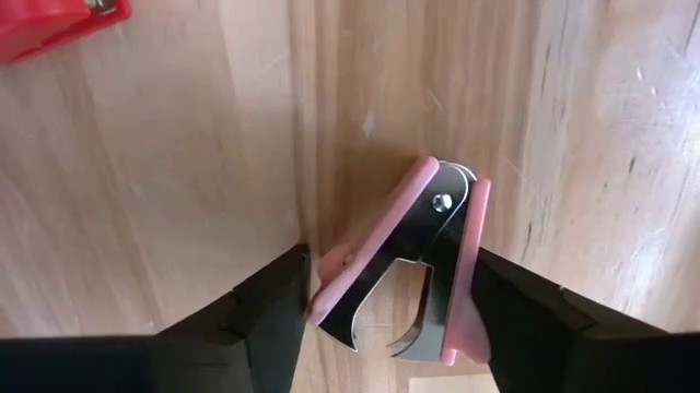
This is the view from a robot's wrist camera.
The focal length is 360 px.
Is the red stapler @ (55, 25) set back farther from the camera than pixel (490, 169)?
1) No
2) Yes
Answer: 1
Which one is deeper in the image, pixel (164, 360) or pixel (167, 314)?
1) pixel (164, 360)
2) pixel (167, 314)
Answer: 2
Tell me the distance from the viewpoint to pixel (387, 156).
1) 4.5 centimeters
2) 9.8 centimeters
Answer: 2
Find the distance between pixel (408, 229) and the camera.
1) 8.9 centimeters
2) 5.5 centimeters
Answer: 1
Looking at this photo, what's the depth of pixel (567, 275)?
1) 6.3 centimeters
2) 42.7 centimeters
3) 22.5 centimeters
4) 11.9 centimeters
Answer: 4
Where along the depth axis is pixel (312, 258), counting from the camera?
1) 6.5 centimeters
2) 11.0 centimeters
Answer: 2
